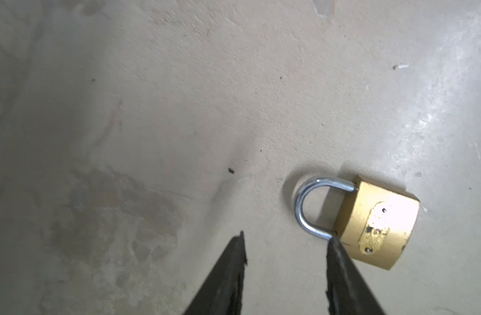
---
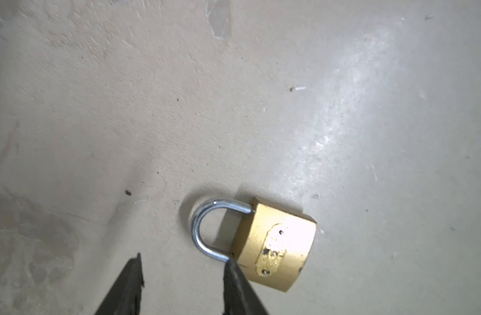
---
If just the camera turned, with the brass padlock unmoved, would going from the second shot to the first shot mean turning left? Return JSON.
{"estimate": "yes"}
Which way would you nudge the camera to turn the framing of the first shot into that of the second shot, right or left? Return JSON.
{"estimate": "right"}
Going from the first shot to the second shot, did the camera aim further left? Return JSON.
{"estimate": "no"}
